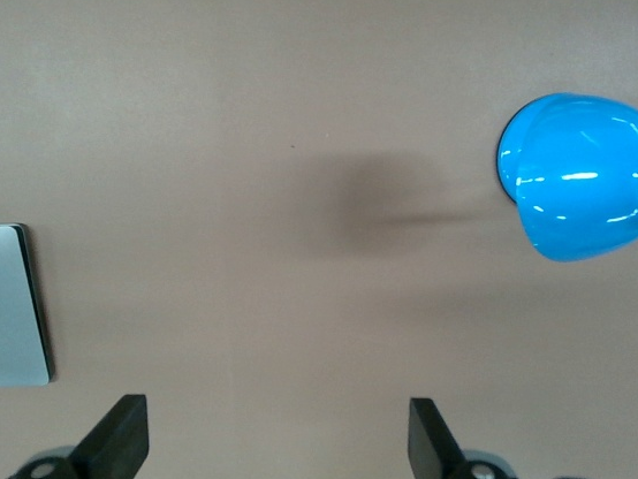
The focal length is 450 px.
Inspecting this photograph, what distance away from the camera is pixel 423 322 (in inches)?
22.54

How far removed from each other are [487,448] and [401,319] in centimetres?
23.1

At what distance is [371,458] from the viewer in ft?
2.00

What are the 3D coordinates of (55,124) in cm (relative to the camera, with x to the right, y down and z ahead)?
(-30.5, -13.3, 50.8)

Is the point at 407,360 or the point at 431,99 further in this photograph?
the point at 407,360

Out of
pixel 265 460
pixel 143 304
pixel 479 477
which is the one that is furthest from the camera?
pixel 265 460

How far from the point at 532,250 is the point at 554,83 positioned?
0.20 metres

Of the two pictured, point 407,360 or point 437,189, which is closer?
point 437,189

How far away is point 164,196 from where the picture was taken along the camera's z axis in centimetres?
52.9

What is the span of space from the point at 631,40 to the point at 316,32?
14.12 inches

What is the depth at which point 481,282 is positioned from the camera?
564mm

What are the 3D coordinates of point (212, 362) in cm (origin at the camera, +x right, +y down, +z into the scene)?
(-13.9, 15.9, 57.4)

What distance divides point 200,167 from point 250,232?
0.314 feet

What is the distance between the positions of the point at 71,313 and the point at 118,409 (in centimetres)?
49.3

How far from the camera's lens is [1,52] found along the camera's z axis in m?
0.49

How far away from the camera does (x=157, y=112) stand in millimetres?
509

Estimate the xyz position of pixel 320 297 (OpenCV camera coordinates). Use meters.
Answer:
(0.002, 0.073, 0.561)

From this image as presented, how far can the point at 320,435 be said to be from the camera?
1.975 ft

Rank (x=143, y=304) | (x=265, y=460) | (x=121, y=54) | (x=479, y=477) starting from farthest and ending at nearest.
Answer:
(x=265, y=460) > (x=143, y=304) > (x=121, y=54) > (x=479, y=477)

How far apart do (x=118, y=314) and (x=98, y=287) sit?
0.04 meters

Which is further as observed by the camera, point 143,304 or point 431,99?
point 143,304

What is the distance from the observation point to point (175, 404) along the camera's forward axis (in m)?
0.59

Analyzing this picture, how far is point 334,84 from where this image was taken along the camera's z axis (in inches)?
20.08
